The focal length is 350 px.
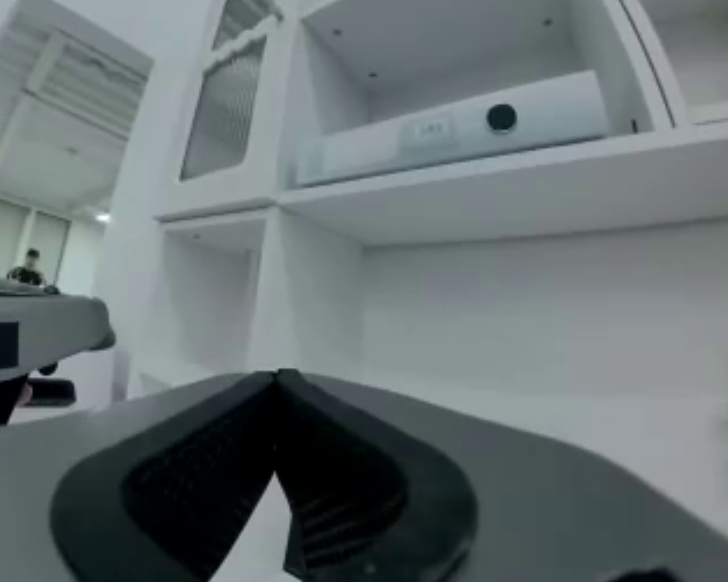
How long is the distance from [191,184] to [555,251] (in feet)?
1.773

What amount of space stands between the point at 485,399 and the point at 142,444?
0.494 metres

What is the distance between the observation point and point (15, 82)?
144.4 cm

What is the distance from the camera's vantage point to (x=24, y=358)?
10.2cm

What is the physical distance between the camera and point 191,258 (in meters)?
0.583

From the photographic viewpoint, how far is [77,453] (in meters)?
0.055

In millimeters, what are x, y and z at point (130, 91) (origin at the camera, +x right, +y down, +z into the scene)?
(-1628, -1369, 1842)

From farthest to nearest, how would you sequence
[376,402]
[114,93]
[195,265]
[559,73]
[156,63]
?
[114,93] → [156,63] → [195,265] → [559,73] → [376,402]

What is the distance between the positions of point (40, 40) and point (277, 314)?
2.450m

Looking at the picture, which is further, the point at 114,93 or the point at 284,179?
the point at 114,93

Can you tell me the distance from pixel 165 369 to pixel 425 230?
0.454 metres

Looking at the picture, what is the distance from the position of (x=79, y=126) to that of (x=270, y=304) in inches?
126.65

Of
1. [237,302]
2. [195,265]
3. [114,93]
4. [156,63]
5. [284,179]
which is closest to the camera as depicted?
[284,179]

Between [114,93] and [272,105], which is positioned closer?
[272,105]

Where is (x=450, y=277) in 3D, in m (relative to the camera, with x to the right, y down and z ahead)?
(0.129, -0.018, 0.537)

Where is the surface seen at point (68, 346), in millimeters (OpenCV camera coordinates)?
(-125, 32, 123)

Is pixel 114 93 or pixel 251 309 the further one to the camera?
pixel 114 93

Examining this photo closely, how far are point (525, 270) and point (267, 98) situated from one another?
430 mm

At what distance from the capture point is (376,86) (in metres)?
0.605

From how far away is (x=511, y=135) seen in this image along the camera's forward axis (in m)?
0.278

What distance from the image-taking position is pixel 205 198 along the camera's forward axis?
1.500 ft

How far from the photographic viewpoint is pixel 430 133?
1.017 feet

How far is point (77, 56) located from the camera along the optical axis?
140.9 centimetres
